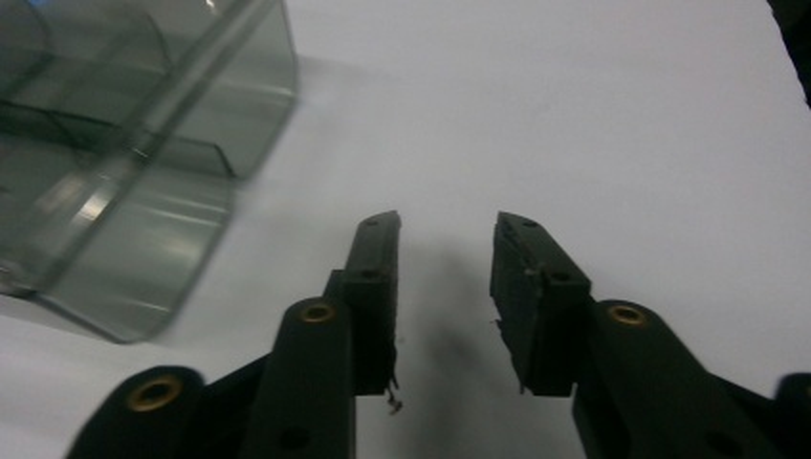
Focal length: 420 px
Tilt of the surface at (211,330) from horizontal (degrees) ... 0
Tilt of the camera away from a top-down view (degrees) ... 32
